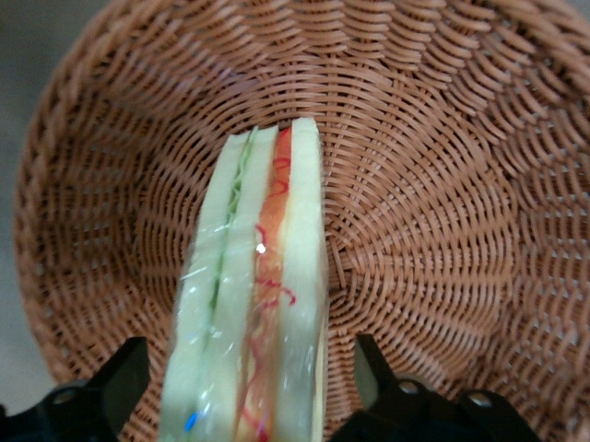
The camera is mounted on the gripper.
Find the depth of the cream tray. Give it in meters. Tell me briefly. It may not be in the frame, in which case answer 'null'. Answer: null
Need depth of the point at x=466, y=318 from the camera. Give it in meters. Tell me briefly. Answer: It's roughly 0.195 m from the lens.
